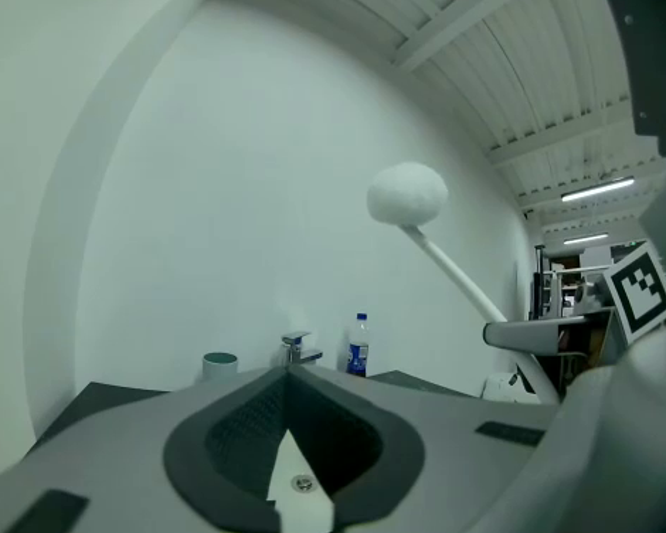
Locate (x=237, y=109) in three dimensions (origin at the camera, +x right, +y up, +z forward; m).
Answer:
(-0.304, 0.541, 0.577)

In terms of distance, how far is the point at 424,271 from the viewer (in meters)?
1.041

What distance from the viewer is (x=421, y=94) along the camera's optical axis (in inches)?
52.29

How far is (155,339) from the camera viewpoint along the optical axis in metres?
0.420

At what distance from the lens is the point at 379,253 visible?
0.878m

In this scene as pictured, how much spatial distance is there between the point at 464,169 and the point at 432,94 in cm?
68.3

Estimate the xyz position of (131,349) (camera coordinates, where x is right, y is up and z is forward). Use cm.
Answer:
(-50.5, -22.4, 37.9)

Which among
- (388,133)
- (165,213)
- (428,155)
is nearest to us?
(165,213)

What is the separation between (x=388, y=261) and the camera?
90.5cm

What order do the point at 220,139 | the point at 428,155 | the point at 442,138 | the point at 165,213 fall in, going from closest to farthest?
the point at 165,213 < the point at 220,139 < the point at 428,155 < the point at 442,138

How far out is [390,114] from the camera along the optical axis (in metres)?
1.048

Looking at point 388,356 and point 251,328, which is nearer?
point 251,328

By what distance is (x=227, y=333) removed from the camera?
533mm

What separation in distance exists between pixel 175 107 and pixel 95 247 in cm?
49.5

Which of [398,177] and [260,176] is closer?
[398,177]

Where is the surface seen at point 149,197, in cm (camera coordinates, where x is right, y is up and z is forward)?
(-48.3, 18.7, 42.4)

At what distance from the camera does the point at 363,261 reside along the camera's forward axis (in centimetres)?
82.6

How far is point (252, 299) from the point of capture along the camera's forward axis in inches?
22.94

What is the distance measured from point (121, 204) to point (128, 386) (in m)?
0.496

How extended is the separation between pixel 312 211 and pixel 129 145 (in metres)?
0.615

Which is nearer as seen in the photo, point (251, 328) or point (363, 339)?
point (251, 328)

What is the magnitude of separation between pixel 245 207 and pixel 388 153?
2.526ft

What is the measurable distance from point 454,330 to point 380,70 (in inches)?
65.22
